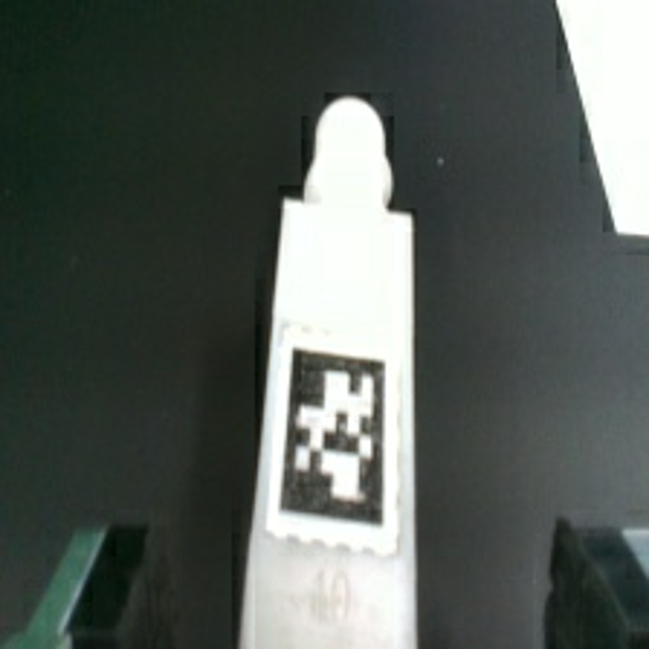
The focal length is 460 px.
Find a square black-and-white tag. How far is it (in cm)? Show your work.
Location: (334, 427)
Edges: (273, 441), (395, 441)
Apparent size = 395 − 273 = 122 px
Real size ≈ 2.4 cm
Distance from the camera = focal length × real size / apparent size = 460 × 2.4 / 122 = 9.0 cm
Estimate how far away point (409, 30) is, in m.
0.17
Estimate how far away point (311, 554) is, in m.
0.08
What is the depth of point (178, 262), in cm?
13.9
